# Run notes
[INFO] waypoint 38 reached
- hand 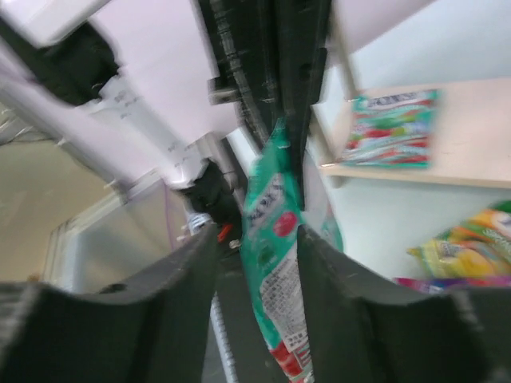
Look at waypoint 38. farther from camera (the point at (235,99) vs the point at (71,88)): The point at (71,88)
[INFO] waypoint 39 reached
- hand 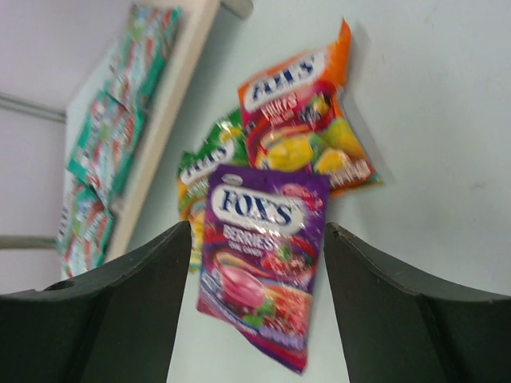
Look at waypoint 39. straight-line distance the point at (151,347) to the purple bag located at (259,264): 0.18 m
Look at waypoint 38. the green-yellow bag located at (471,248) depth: 0.39 m
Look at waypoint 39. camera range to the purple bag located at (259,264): 0.27 m
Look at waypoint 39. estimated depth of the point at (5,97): 0.79 m
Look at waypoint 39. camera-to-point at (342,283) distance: 0.12 m
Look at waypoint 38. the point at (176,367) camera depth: 0.07 m
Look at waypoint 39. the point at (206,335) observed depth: 0.36 m
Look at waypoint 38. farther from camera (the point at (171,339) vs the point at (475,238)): The point at (475,238)
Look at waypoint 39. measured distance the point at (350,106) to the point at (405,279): 0.22 m
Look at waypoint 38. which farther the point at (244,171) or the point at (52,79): The point at (244,171)
